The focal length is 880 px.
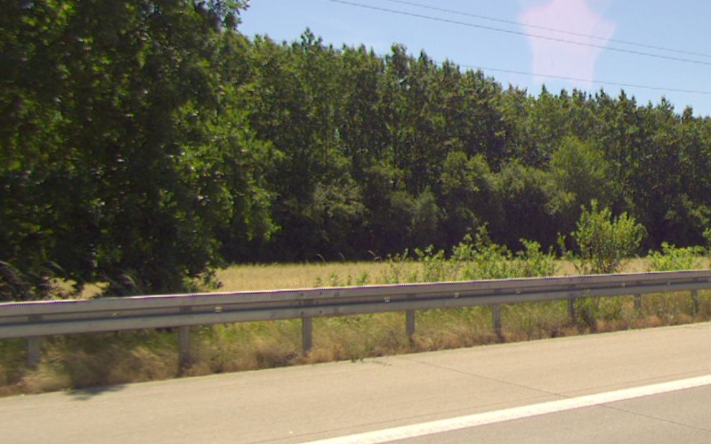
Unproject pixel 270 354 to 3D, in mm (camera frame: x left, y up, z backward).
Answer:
(838, -1340, -9618)

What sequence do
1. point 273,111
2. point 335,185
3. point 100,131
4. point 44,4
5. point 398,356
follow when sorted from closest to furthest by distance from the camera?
point 398,356
point 44,4
point 100,131
point 335,185
point 273,111

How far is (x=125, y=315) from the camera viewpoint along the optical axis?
29.8ft

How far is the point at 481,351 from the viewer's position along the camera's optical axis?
973cm

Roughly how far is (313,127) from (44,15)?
2616 inches

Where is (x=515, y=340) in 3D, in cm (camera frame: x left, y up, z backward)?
(-194, -138, -1052)

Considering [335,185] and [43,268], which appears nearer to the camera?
[43,268]

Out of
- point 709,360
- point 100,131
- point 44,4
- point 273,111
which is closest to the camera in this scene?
point 709,360

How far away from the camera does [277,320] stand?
1062 cm

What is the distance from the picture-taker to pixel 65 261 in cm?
1285

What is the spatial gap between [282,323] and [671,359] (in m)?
4.48

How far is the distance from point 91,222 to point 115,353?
15.7 feet

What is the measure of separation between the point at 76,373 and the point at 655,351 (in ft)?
18.9

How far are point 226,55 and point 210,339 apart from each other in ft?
228

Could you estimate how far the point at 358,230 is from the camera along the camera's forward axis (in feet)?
252

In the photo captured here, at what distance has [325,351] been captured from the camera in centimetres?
957

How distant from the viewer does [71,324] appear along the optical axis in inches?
349

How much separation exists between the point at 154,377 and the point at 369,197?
6817cm

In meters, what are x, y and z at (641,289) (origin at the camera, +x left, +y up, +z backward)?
(-4.18, -0.96, -12.49)

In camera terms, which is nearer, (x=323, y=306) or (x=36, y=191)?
(x=323, y=306)

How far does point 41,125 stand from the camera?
18.7 metres

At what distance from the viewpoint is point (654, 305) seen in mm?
12664

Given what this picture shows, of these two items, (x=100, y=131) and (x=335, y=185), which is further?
(x=335, y=185)
